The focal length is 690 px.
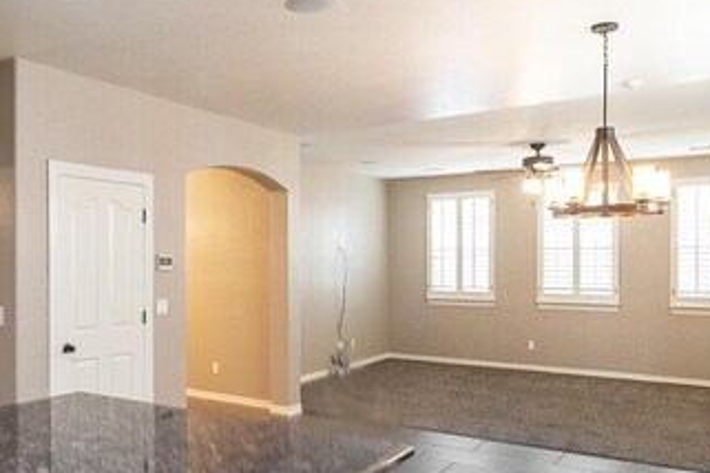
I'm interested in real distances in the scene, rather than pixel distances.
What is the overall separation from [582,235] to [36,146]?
24.3 ft

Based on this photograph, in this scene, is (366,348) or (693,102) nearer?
(693,102)

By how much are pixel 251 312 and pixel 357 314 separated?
2.94 metres

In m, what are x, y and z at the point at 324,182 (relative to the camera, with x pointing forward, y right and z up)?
(9.11, -0.44, 0.69)

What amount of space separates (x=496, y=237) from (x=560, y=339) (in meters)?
1.61

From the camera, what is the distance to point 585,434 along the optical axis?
641 cm

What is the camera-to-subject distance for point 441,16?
3596 mm

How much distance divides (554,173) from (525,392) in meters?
2.68

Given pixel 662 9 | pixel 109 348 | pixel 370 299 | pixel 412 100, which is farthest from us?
pixel 370 299

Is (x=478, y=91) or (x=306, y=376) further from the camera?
(x=306, y=376)

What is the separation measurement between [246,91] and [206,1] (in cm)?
172

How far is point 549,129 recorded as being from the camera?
6.99 metres

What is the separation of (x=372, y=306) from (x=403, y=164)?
225 centimetres

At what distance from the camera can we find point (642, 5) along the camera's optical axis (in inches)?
142

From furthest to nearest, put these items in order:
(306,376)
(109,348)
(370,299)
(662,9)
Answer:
(370,299)
(306,376)
(109,348)
(662,9)

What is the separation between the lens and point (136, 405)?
2.57 m

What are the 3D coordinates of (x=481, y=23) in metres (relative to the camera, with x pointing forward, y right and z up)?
(3.73, 0.61, 1.07)

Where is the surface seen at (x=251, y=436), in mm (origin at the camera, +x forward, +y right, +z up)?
(2147, -334, -639)

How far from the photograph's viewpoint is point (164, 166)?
5.03 meters

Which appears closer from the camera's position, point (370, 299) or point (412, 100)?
point (412, 100)

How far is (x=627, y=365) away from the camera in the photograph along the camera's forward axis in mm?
9287

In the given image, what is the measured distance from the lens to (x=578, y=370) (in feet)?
31.4

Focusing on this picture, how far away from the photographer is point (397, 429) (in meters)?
6.36
